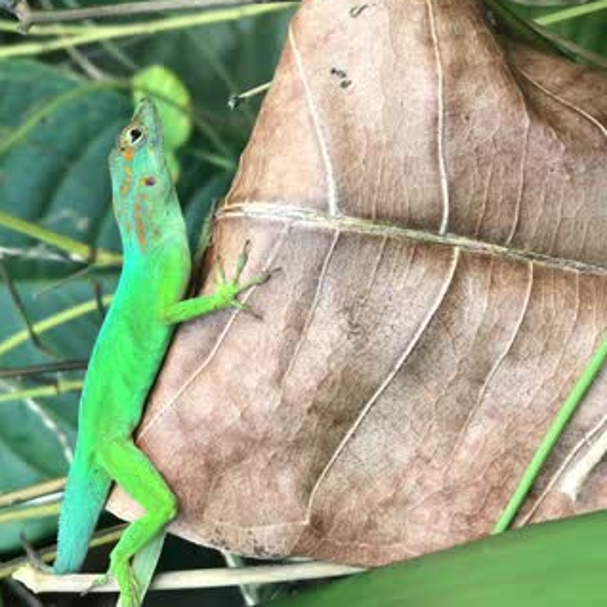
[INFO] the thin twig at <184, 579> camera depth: 341 mm.
